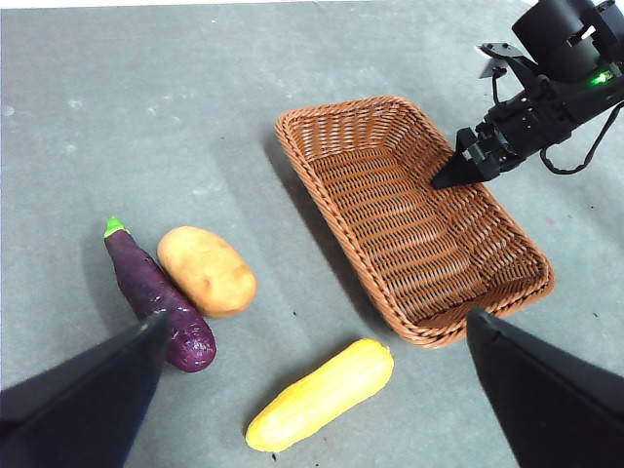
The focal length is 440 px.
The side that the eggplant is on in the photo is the left.
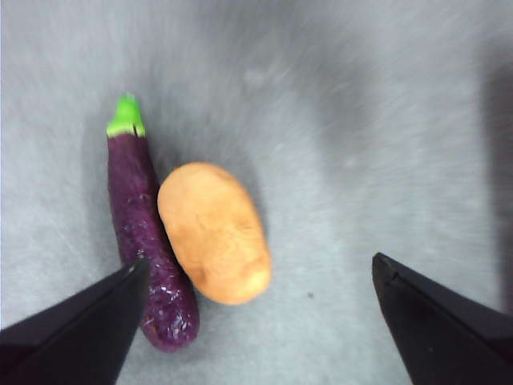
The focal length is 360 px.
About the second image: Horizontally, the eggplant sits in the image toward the left.
